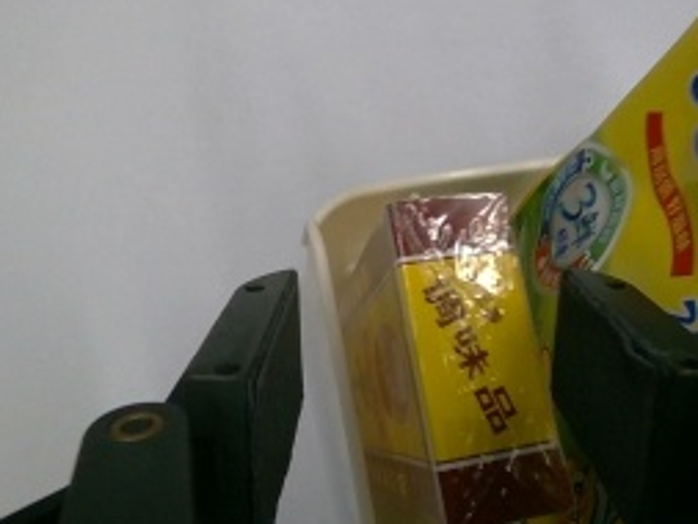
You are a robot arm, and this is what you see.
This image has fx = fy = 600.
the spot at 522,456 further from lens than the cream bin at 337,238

no

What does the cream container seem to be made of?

Hard plastic

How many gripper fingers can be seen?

Two

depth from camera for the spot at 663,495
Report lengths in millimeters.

approx. 70mm

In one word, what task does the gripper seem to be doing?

Grasping

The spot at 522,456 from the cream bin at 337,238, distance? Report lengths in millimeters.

approx. 101mm

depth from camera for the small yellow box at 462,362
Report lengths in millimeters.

approx. 108mm

